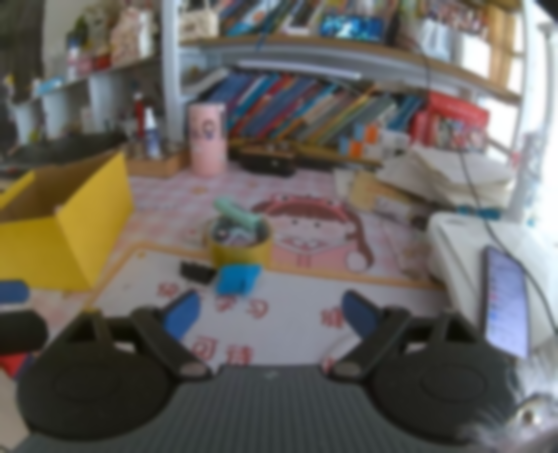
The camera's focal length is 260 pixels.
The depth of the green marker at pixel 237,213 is 13.1 inches.
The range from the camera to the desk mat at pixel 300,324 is 10.3 inches.
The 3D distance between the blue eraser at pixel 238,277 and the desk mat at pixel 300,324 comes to 3.4 inches.
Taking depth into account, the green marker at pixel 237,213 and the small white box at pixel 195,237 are 3.0 inches apart.
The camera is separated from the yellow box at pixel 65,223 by 8.9 inches.
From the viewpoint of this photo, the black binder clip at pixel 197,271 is 12.0 inches away.
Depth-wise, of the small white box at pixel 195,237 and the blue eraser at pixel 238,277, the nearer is the blue eraser.
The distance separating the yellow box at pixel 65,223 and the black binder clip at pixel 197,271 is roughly 6.7 inches.
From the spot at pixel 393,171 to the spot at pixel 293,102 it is 12.1 inches.
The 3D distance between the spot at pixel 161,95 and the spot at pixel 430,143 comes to 35.0 inches.
